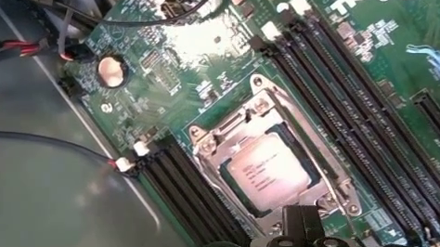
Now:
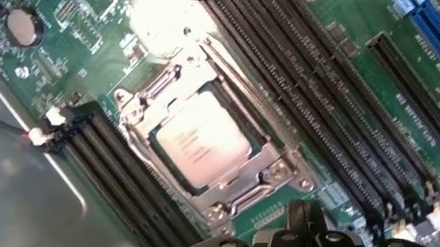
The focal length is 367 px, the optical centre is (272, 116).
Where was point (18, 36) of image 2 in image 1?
[106, 79]
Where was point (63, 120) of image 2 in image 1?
[147, 151]
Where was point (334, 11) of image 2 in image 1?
[385, 70]
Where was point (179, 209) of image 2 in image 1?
[241, 227]
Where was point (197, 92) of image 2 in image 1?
[265, 132]
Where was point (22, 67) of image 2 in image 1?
[107, 103]
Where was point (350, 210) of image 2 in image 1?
[392, 231]
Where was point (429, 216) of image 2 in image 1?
out of view
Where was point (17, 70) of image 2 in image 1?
[102, 106]
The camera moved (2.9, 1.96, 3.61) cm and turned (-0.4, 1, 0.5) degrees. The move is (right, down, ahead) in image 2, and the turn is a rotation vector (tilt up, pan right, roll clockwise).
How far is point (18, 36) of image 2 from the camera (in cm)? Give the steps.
Same point in image 1: (106, 79)
Lens distortion: small
With the camera's turn undone = (106, 79) rotated by (0.4, -1, -0.5) degrees = (98, 78)
Parallax in x = 98 - 18 = 80 px
Pixels from centre = 98 - 272 = -174 px
Depth = (focal length * move right - pixels from centre * move ahead) / parallax = (367 * 2.9 - (-174) * 3.61) / 80 = (1064.3 - (-628.14)) / 80 = 1692.44 / 80 = 21.2 cm
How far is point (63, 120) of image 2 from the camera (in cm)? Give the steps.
Same point in image 1: (147, 151)
Lens distortion: small
With the camera's turn undone = (147, 151) rotated by (0.4, -1, -0.5) degrees = (140, 150)
Parallax in x = 140 - 63 = 77 px
Pixels from centre = 140 - 272 = -132 px
Depth = (focal length * move right - pixels from centre * move ahead) / parallax = (367 * 2.9 - (-132) * 3.61) / 77 = (1064.3 - (-476.52)) / 77 = 1540.82 / 77 = 20.0 cm
